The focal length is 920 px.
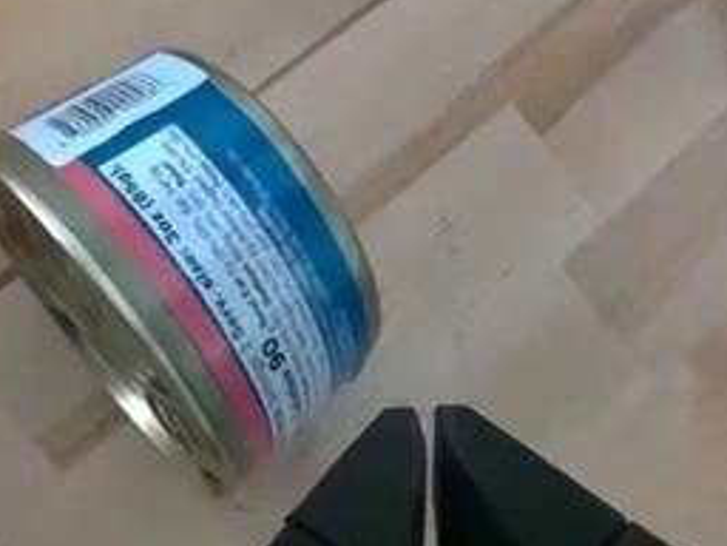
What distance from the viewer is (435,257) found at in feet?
0.818

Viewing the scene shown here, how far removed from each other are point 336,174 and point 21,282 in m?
0.085

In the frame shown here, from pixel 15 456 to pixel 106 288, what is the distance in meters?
0.092

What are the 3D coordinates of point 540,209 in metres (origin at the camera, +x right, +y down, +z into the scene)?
(0.050, -0.018, 0.259)

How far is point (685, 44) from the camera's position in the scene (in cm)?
28.0

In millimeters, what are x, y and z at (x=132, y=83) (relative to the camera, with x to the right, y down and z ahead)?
(-42, -34, 166)

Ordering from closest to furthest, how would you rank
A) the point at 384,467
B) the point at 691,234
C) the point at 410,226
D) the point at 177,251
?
the point at 384,467 → the point at 177,251 → the point at 410,226 → the point at 691,234

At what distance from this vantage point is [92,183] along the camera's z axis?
5.91 inches

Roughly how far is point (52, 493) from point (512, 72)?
0.167 metres

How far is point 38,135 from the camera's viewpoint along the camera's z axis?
0.157 metres

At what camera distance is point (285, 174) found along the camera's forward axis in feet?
0.527

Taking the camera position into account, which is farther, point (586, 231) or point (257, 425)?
point (586, 231)

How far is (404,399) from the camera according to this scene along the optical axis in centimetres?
24.1

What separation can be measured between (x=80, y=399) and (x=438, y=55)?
13.3 centimetres

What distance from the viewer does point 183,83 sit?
164mm

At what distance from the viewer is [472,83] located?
26.0cm

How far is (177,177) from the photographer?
15.4cm

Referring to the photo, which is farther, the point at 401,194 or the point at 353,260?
the point at 401,194

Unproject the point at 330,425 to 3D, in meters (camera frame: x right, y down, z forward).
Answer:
(-0.008, 0.039, 0.235)

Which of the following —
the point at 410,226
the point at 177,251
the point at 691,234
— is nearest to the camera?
the point at 177,251

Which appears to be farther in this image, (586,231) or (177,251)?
(586,231)

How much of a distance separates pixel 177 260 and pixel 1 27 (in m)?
0.117

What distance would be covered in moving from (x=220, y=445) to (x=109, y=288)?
35 millimetres
